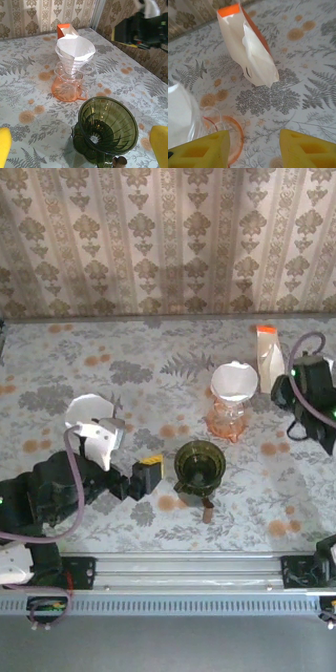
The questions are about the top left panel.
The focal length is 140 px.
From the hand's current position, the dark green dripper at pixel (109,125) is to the right.
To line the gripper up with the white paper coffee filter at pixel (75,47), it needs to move 0.008 m left.
